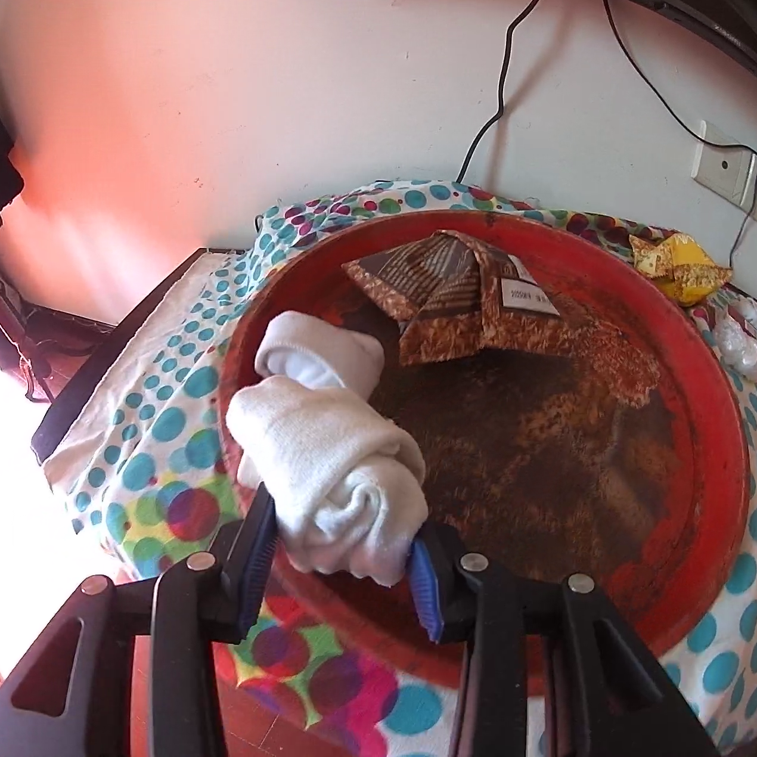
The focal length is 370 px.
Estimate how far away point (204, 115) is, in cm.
42.3
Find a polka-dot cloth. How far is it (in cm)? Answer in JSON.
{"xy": [155, 494], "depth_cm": 17.6}
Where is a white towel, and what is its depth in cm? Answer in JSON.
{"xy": [341, 472], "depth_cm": 9.7}
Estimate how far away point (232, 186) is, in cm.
52.2
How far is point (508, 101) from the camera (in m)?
0.277
